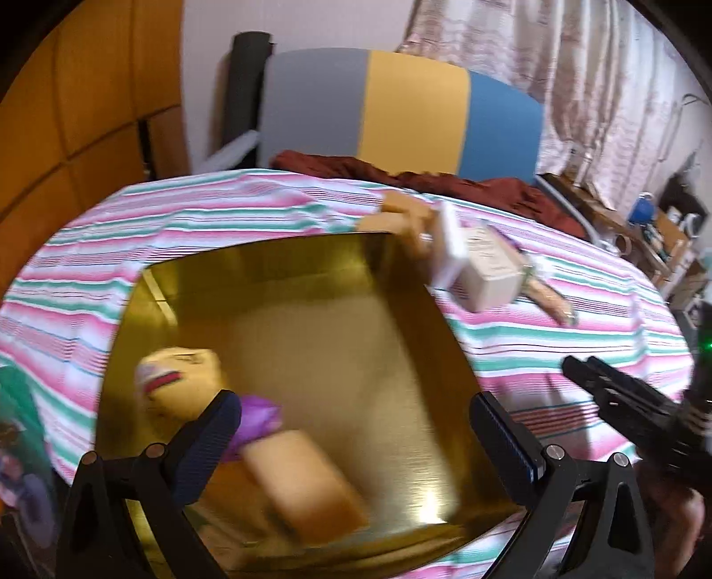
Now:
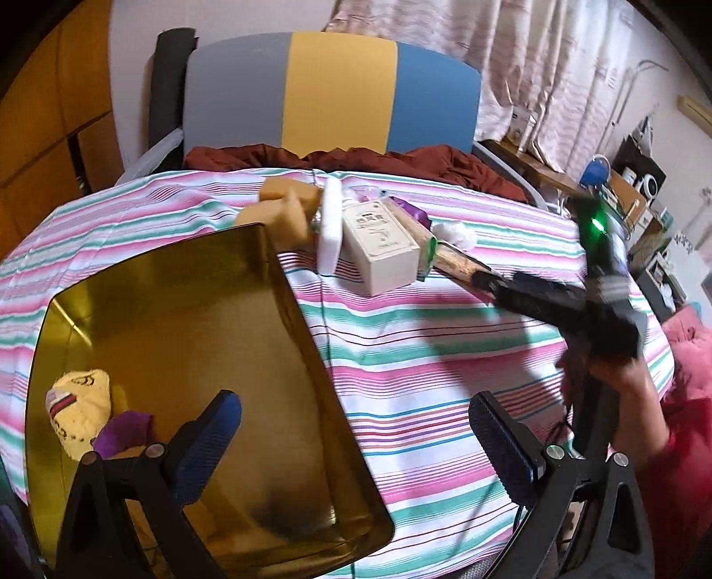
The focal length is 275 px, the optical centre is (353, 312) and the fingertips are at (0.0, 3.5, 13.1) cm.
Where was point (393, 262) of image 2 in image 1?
[501, 283]
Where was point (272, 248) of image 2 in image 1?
[404, 257]
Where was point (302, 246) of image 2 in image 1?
[418, 259]
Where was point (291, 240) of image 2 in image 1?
[413, 253]
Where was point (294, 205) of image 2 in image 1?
[416, 221]
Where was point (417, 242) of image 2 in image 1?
[521, 268]
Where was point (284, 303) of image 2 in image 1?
[404, 310]
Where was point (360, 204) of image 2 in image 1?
[463, 228]
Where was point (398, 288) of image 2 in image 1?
[497, 307]
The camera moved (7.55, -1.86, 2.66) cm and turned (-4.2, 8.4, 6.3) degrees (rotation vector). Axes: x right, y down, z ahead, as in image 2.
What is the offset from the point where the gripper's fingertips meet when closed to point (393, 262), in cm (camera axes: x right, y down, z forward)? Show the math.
Same point in image 1: (501, 283)
Lens distortion: too large to triangulate
Depth by eye ≈ 25.0 cm
Right of the camera = (x - centre x) * depth / focal length = (393 - 353) * 25.0 / 275 = 3.6 cm
Down from the camera = (y - centre y) * depth / focal length = (262 - 312) * 25.0 / 275 = -4.5 cm
From the fingertips = (right, down, depth) - fingertips = (3.6, -4.5, 25.0) - (0.0, 3.5, 13.1) = (3.6, -8.0, 11.9) cm
Between the fingers? no
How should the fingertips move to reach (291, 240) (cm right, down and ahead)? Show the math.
Same point in image 1: (413, 253)
Lens distortion: small
Corrected for the turn = (413, 253) rotated by (4.2, -8.4, -6.3) degrees = (365, 229)
Shift in x = 365 - 291 = 74 px
Pixels from centre = 365 - 353 = 12 px
Depth = (focal length * move right - pixels from centre * move ahead) / shift = (275 * 7.55 - 12 * 2.66) / 74 = (2076.25 - 31.92) / 74 = 2044.33 / 74 = 27.6 cm
Right of the camera ≈ -6.5 cm
Down from the camera ≈ -7.5 cm
From the fingertips = (right, down, depth) - fingertips = (-6.5, -7.5, 27.6) - (0.0, 3.5, 13.1) = (-6.5, -11.0, 14.5) cm
Between the fingers? no
